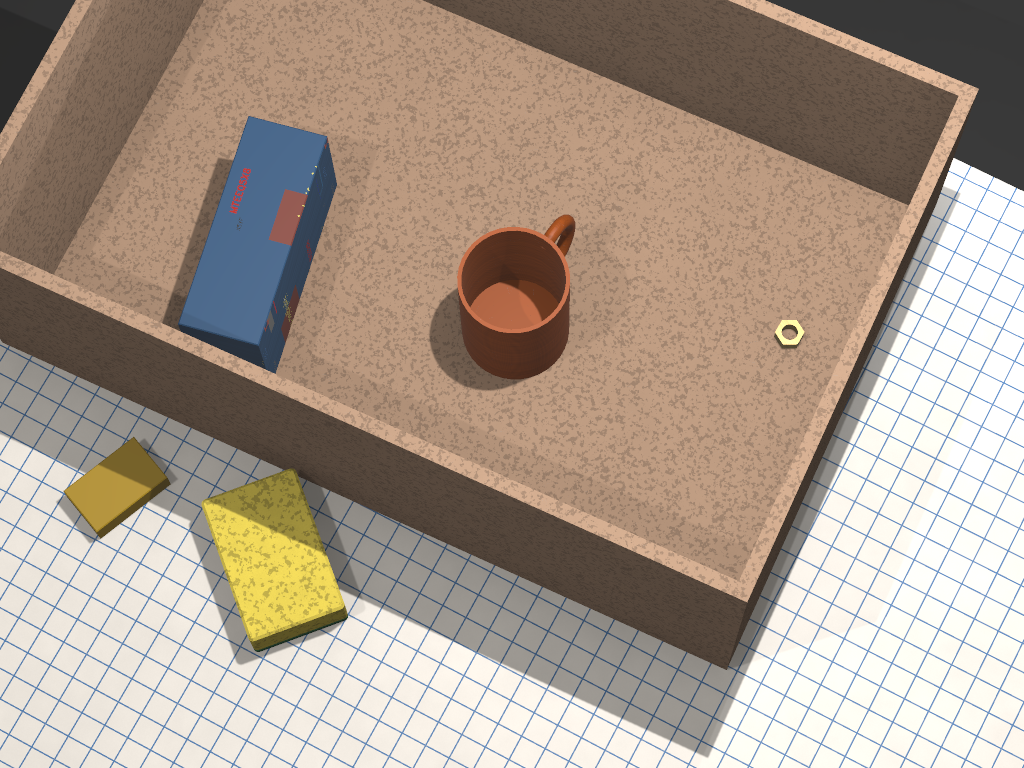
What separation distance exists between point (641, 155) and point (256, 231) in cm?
31.7

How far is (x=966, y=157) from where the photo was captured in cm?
280.6

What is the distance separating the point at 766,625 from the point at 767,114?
38.4cm

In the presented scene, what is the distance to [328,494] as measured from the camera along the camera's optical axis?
2030 mm

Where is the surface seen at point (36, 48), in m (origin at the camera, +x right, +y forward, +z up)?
(-0.499, 2.858, 0.352)

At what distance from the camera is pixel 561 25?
2072 millimetres

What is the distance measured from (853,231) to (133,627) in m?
0.620

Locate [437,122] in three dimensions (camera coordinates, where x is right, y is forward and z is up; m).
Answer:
(-0.058, 2.115, 0.203)

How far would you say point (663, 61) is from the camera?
2.049 metres

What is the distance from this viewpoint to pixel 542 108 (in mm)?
2118

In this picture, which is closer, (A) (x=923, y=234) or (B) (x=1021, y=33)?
(A) (x=923, y=234)

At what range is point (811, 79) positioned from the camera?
196.2cm

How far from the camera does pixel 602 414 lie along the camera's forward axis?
2042 millimetres

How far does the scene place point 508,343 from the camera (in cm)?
197.0

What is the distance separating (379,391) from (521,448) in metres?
0.116

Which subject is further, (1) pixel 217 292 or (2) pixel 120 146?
(2) pixel 120 146
